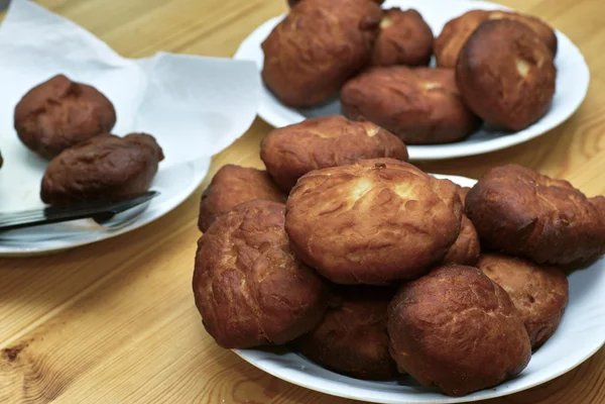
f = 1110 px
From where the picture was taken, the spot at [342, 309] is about 27.7 inches away.
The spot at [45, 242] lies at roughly 32.4 inches from the camera.
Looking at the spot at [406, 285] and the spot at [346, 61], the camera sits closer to the spot at [406, 285].
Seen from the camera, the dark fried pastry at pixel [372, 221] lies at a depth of 26.2 inches.
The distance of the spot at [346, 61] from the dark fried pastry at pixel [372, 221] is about 12.8 inches.
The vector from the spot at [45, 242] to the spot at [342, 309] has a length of 9.8 inches.
